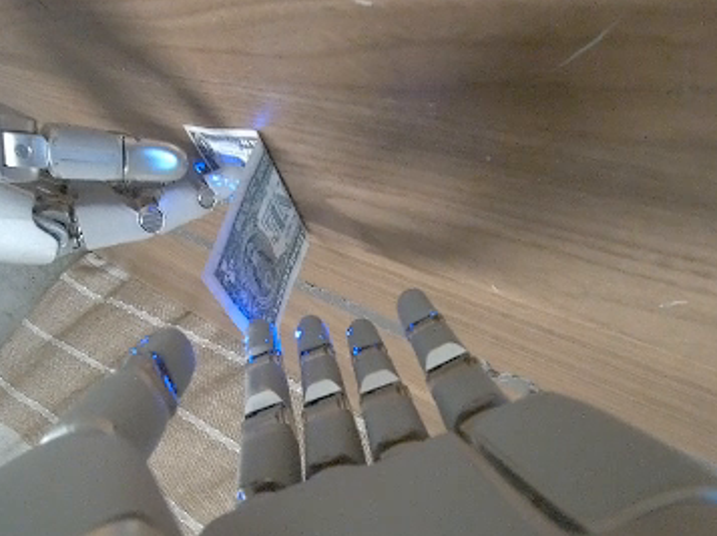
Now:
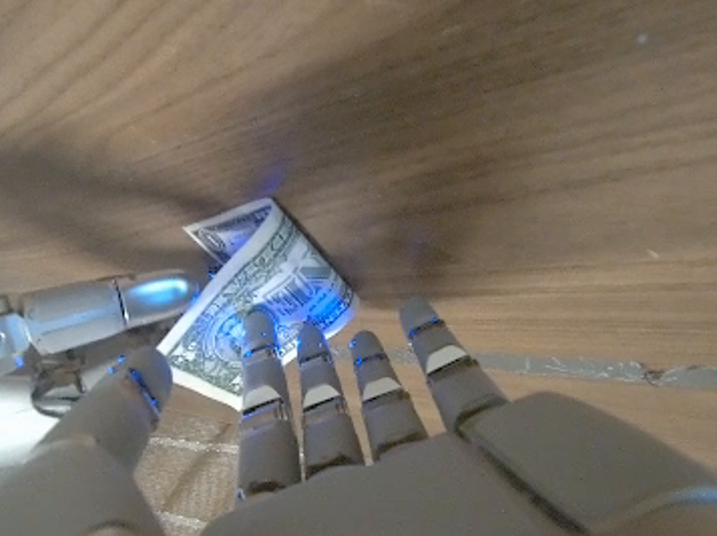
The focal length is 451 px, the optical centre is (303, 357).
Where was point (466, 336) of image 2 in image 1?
[384, 304]
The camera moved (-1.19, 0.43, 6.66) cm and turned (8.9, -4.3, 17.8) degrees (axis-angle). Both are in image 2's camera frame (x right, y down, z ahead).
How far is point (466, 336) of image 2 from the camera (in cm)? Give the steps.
Same point in image 1: (384, 304)
Lens distortion: small
With the camera's turn undone = (384, 304) rotated by (-8.9, 4.3, -17.8) degrees = (408, 345)
Parallax in x = 408 - 466 = -58 px
Pixels from centre = 408 - 303 = 105 px
Depth = (focal length × move right - pixels from centre × move ahead) / parallax = (451 × (-1.19) - 105 × 6.66) / (-58) = (-536.69 - 699.3) / (-58) = -1235.99 / (-58) = 21.3 cm
